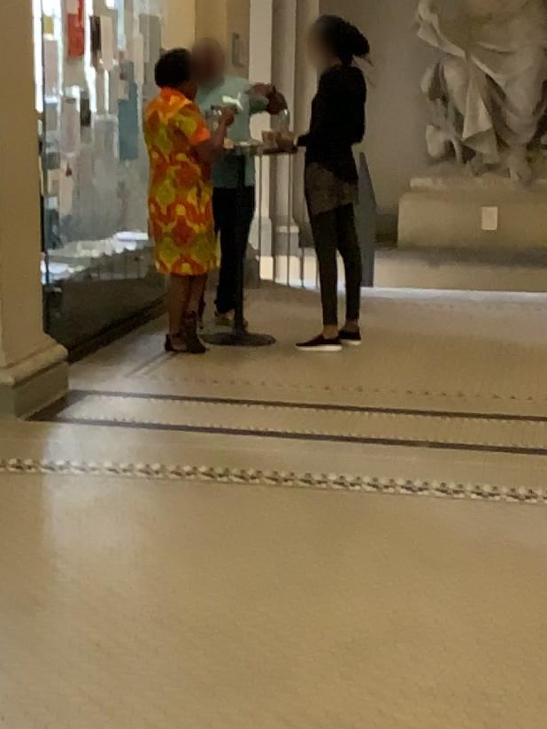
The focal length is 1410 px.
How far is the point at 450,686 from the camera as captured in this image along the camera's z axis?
340 centimetres

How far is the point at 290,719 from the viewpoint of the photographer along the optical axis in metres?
3.20

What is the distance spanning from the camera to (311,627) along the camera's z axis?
3.76 metres

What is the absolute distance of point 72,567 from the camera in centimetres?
418

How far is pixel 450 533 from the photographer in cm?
455
